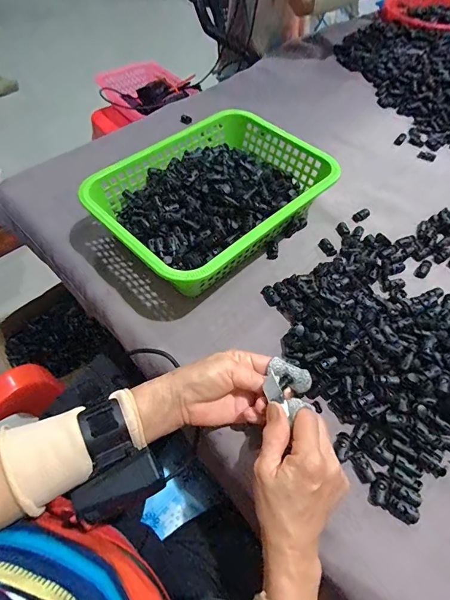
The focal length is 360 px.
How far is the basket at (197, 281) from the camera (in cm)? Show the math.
Edges: (138, 260), (285, 130)
Physical span ≈ 26.6 cm
Span in pixels = √((285 − 138)² + (260 − 130)²) = 196 px
Depth = focal length × physical span ÷ span in pixels = 360 × 26.6 ÷ 196 = 48.9 cm
